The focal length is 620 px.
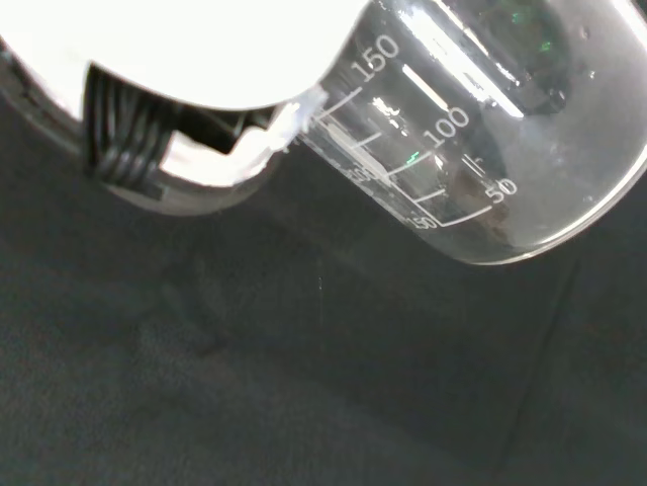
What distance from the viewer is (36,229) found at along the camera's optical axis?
0.250 meters

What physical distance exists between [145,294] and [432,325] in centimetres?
15.7

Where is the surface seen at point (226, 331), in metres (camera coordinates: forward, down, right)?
(0.288, 0.041, -0.046)

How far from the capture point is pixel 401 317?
1.090ft

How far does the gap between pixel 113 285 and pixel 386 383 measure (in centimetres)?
15.0

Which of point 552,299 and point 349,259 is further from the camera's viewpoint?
point 552,299

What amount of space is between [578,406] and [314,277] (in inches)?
8.14

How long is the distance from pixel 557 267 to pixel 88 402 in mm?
276

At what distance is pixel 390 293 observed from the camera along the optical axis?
32.8cm

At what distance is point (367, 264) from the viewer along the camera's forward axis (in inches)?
12.64

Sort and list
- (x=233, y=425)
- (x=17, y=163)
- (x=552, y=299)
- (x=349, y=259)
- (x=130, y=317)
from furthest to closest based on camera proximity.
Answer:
(x=552, y=299) → (x=349, y=259) → (x=233, y=425) → (x=130, y=317) → (x=17, y=163)

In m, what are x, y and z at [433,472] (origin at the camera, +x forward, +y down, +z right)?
(0.345, 0.127, 0.059)

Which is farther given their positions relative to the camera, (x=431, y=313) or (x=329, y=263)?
(x=431, y=313)

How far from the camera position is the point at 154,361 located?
10.76 inches

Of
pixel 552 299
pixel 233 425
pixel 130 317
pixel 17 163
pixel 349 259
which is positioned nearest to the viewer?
pixel 17 163

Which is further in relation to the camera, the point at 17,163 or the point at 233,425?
the point at 233,425

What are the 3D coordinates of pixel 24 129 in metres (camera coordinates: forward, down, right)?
(0.246, -0.045, -0.119)

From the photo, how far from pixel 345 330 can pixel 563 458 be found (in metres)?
0.181

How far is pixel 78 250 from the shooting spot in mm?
258

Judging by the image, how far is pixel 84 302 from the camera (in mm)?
259

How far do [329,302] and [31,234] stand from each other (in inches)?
5.46

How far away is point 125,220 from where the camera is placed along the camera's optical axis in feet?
0.871

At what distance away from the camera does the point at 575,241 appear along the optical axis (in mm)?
388
